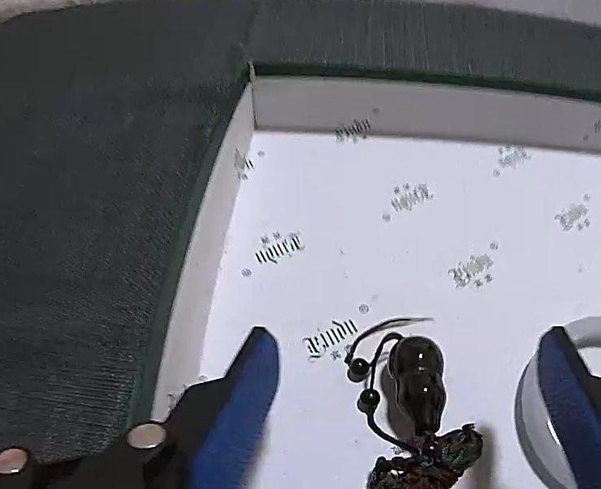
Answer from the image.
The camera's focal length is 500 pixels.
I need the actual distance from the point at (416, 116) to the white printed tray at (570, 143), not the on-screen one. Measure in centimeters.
8.0
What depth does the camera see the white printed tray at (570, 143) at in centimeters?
21.8
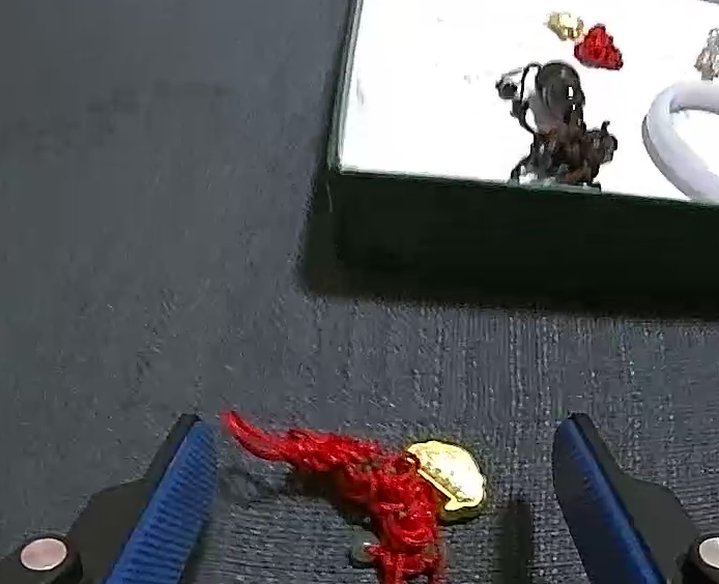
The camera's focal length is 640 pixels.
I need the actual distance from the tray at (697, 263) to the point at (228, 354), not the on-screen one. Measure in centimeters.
12.7
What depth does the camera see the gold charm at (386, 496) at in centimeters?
13.0
